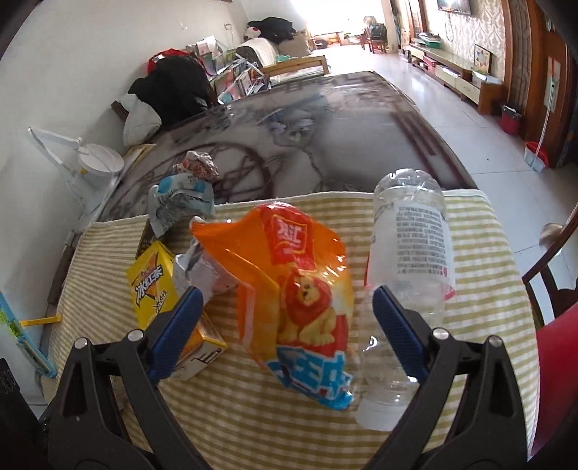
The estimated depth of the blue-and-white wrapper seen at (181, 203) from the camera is 9 in.
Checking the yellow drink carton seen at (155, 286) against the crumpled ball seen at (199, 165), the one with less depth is the yellow drink carton.
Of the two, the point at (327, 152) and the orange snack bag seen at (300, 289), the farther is the point at (327, 152).
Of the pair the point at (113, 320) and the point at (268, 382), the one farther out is the point at (113, 320).
